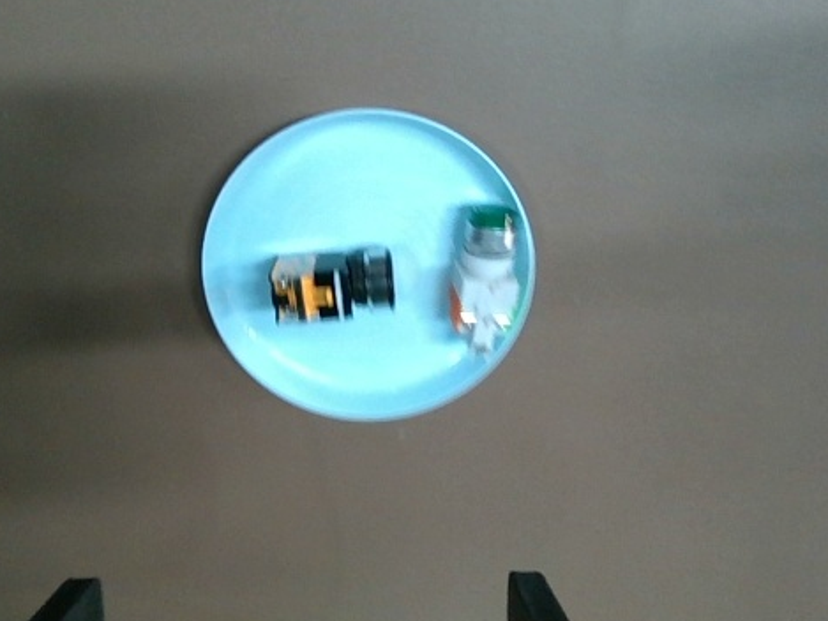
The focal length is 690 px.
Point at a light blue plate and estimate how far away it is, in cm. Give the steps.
Position in the image: (357, 177)
Edges: (202, 264), (535, 264)
Size in pixels = 535 - 202 = 333 px
Real size ≈ 18.6 cm
Distance from the camera = focal length · real size / size in pixels = 690 · 18.6 / 333 = 38.5 cm
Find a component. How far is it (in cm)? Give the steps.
Position in the image: (318, 286)
Edges: (271, 292), (392, 279)
Size in pixels = √((392 - 271)² + (292 - 279)²) = 122 px
Real size ≈ 6.6 cm
Distance from the camera = focal length · real size / size in pixels = 690 · 6.6 / 122 = 37.3 cm
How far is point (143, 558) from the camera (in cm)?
50.0
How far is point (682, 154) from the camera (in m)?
0.367
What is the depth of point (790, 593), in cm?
51.3
